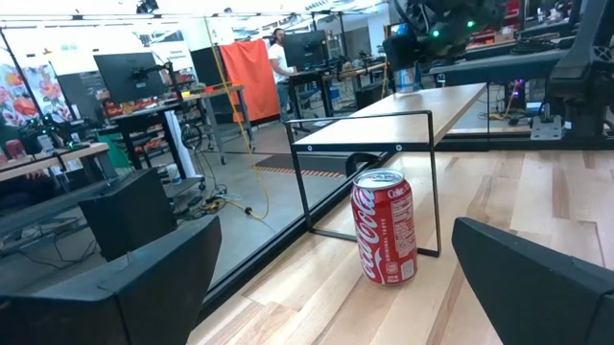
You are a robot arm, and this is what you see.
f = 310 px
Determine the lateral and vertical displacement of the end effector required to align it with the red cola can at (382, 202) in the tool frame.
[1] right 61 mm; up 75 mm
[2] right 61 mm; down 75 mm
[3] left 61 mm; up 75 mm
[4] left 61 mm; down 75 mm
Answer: 2
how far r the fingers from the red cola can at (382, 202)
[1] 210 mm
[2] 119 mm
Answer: 1
